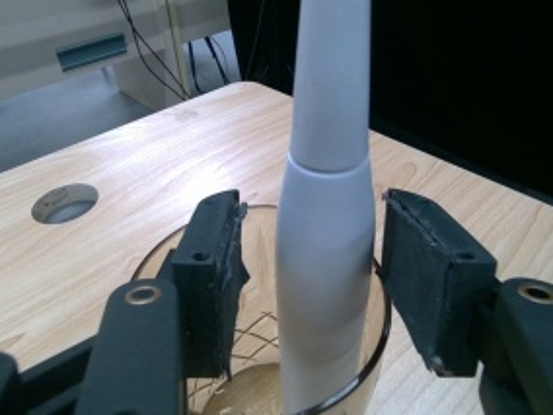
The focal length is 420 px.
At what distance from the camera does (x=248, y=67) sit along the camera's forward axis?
130.0 centimetres

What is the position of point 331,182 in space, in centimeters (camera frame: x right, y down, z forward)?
(1.0, -0.4, 7.5)

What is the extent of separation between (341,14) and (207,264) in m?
0.04

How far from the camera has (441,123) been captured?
1.21 metres

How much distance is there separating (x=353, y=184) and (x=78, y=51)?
1382 mm

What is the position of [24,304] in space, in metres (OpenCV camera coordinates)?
(-0.149, 0.058, 0.247)

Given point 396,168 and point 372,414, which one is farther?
point 396,168

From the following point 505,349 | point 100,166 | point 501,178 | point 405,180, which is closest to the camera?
point 505,349

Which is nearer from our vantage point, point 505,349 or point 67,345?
point 505,349

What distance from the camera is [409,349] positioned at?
21.6 cm

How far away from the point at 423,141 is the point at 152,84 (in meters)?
1.02

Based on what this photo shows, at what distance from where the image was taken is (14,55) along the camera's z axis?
113.1 cm

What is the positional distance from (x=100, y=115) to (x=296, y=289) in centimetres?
184.4

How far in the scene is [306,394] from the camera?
113mm

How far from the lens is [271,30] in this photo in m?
1.23

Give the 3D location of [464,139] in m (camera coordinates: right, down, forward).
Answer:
(0.520, -0.189, 1.172)

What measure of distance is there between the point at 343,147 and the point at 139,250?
9.21 inches

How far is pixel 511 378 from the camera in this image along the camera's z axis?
0.214 ft

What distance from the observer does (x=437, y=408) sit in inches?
7.60

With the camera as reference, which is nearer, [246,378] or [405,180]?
[246,378]

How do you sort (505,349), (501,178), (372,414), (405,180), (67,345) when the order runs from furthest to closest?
(501,178) → (405,180) → (67,345) → (372,414) → (505,349)

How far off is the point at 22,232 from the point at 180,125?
0.569 feet

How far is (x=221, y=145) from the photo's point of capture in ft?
1.24
